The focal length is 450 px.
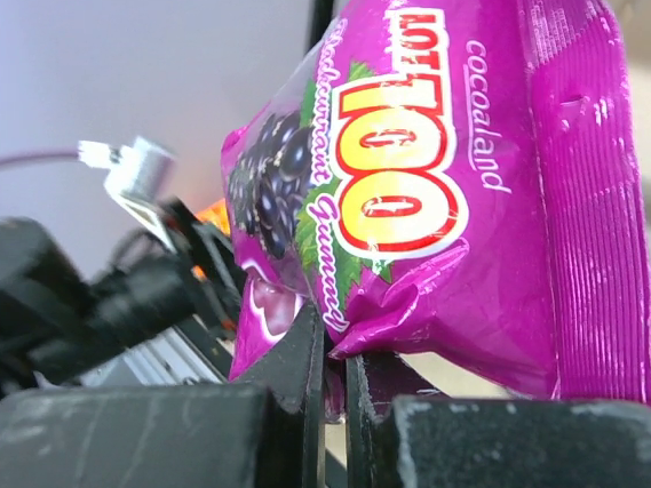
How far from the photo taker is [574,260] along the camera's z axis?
9.1 cm

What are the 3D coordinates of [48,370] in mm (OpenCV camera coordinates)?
(-181, 83, 295)

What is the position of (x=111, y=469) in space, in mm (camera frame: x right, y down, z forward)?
(-15, 15, 31)

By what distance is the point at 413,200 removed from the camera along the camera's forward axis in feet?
0.310

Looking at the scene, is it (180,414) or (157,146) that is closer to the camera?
(180,414)

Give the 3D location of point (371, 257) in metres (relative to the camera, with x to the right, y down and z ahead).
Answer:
(0.010, 0.003, 0.094)

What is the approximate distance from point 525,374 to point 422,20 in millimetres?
84

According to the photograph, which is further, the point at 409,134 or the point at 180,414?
the point at 409,134

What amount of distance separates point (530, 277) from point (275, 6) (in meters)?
0.663

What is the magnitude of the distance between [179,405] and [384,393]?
47 mm

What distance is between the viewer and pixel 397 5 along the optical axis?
10.9 cm

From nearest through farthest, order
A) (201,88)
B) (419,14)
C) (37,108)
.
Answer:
(419,14), (37,108), (201,88)

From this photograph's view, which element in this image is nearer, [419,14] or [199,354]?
[419,14]

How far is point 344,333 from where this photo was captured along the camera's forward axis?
0.098 m

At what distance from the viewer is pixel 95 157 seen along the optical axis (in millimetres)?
316

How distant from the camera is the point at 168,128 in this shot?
628 millimetres

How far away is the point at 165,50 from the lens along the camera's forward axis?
1.882ft

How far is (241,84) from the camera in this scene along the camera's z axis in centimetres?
67.2

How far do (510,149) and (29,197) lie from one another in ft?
1.967

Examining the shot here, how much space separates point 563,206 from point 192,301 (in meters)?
0.282

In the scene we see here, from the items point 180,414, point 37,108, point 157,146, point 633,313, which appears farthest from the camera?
point 37,108

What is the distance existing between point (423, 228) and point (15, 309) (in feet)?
0.860

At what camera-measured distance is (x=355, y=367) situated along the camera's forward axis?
3.52 inches
